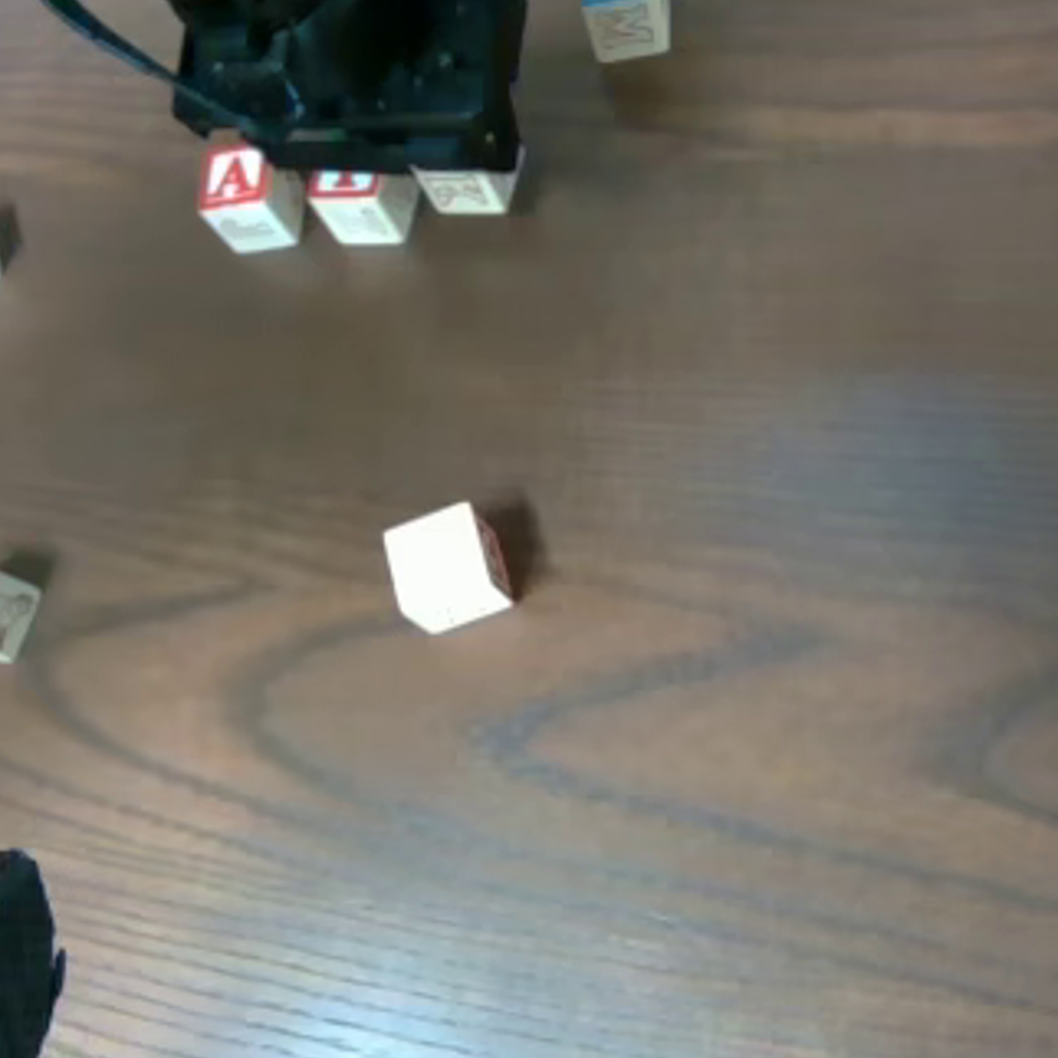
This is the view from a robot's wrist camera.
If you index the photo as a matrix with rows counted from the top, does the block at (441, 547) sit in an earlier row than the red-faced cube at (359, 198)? no
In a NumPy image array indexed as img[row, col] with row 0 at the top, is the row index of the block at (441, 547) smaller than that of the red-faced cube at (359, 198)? no
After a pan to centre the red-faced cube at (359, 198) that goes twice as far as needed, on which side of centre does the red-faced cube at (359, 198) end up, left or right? right
